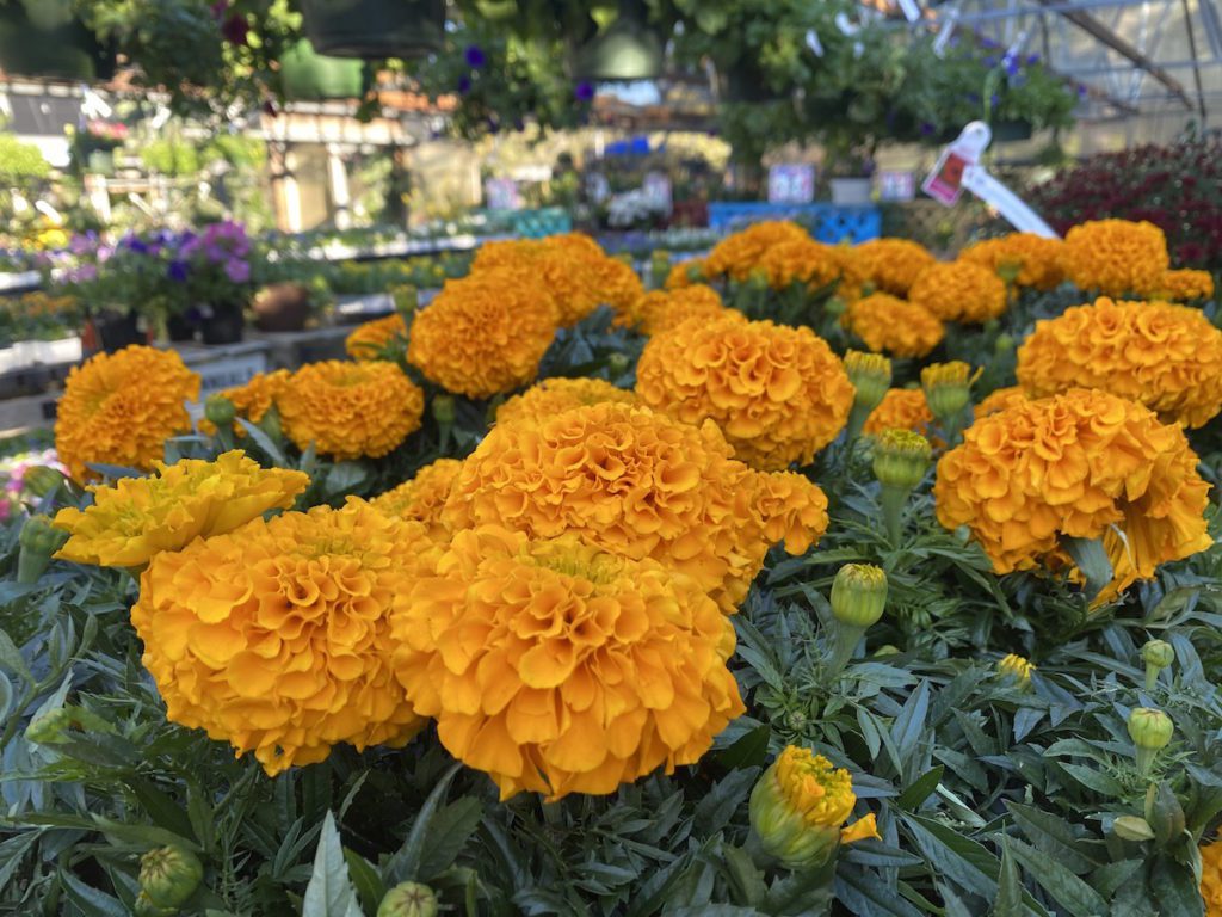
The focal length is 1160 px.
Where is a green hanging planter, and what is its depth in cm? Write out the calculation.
Position in the image: (320, 74)
Edges: (281, 67), (368, 84)
Apparent size = √((368 − 281)² + (84 − 67)²) = 89 px
Physical size ≈ 26.0 cm
Distance from the camera = focal length × physical size ÷ apparent size = 1160 × 26.0 ÷ 89 = 338.9 cm
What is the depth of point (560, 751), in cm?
85.0
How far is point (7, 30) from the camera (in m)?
2.530
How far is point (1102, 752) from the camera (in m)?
1.207
